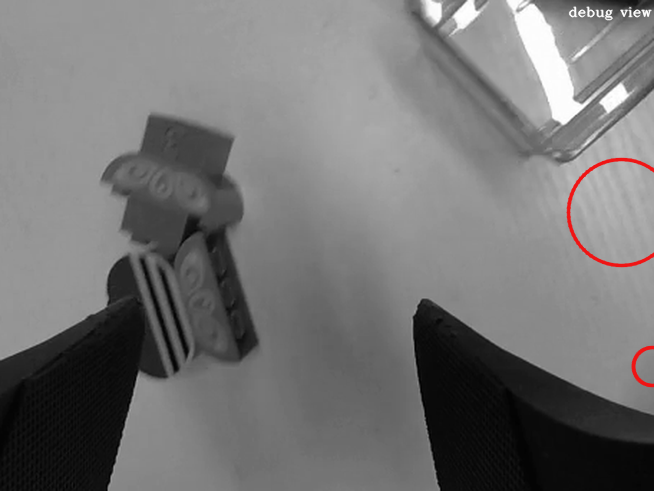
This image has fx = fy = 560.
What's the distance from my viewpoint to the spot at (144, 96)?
28.6 cm.
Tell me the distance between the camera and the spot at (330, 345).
28.3 cm.
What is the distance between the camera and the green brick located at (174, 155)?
25.4 cm.
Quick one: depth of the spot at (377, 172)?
26.9 cm.
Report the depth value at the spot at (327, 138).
27.1 cm.
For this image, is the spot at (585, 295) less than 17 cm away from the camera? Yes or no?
No.
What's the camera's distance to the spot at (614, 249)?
25.3 cm.
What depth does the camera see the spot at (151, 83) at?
28.5 cm.
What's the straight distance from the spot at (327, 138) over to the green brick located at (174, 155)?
7.3 cm.
